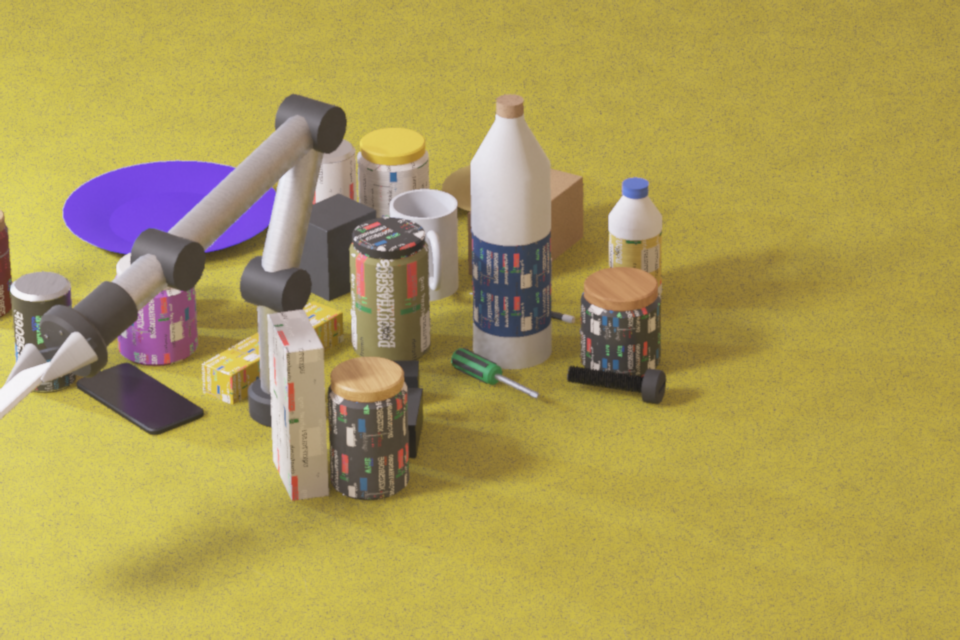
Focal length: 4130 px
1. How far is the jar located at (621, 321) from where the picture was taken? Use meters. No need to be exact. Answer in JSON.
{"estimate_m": 4.6}
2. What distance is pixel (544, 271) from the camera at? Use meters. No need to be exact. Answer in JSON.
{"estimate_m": 4.6}
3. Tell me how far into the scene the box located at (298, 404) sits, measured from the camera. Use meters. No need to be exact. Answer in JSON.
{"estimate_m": 4.3}
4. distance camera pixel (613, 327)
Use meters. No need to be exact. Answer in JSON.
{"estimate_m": 4.6}
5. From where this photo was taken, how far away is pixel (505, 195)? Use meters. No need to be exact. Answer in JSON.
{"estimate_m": 4.5}
